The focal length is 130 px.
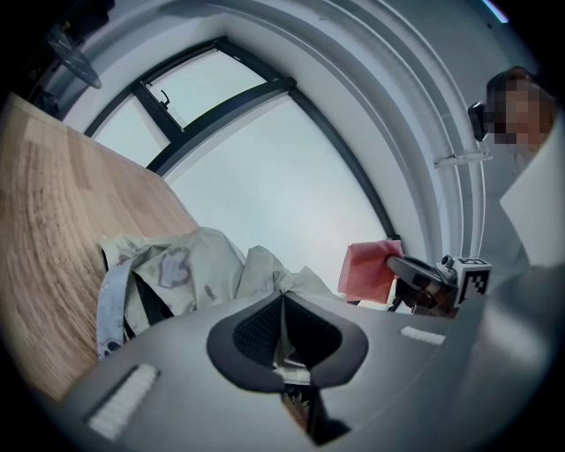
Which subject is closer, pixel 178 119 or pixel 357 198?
pixel 178 119

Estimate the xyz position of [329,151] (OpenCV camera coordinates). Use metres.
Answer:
(0.368, -0.572, 0.914)

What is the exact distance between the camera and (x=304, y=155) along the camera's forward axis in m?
0.865

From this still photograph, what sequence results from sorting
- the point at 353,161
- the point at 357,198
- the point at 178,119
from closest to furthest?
the point at 178,119 < the point at 353,161 < the point at 357,198

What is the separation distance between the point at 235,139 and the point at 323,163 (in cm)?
63.4

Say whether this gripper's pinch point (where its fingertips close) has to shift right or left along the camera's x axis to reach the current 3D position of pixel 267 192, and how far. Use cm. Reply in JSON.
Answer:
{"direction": "left", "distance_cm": 9.4}

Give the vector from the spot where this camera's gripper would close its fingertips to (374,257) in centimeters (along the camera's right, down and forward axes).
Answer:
(17.5, 0.8, 11.8)

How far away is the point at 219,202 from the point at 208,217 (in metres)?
0.111

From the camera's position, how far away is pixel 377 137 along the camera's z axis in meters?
0.641

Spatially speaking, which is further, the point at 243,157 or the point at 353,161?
the point at 353,161

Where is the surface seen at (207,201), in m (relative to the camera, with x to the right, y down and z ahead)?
(-0.447, -0.146, 0.734)

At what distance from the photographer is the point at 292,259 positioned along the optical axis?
0.899m

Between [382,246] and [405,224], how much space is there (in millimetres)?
1127

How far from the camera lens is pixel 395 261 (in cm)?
18.8

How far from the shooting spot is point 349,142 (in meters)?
0.839

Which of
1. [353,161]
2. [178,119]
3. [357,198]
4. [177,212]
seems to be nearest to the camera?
[177,212]

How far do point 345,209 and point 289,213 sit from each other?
0.468 meters

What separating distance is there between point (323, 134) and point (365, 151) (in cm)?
33.8

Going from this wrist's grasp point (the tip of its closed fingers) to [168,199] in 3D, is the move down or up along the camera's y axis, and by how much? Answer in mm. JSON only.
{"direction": "up", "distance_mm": 129}

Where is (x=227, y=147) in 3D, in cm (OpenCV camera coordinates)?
(-34.0, -49.1, 73.5)

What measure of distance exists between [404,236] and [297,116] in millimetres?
1398

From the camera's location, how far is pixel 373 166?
32.46 inches

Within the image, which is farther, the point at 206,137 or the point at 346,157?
the point at 346,157

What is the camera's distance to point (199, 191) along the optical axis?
0.716 m

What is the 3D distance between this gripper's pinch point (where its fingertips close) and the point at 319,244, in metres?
0.877

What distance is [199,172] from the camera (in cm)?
70.6

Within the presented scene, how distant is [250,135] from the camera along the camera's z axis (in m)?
0.763
